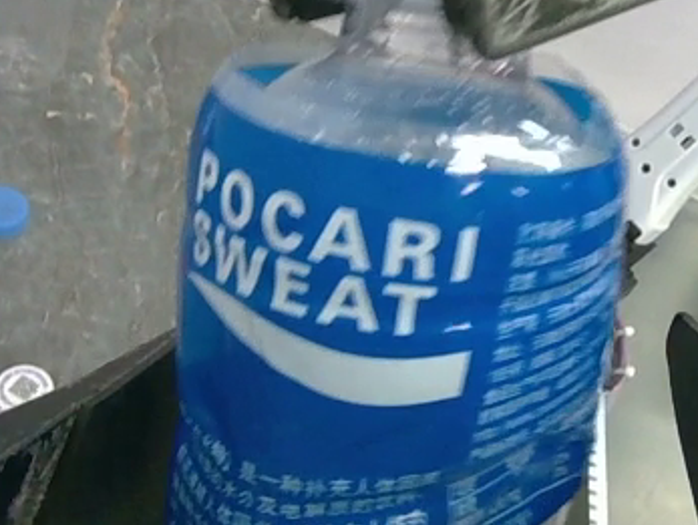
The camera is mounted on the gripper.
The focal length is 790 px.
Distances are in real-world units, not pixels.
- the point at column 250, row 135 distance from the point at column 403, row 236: 2cm
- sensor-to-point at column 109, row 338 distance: 49cm
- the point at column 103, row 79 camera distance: 61cm
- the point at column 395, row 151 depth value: 8cm
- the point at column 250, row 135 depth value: 8cm
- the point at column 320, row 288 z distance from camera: 8cm
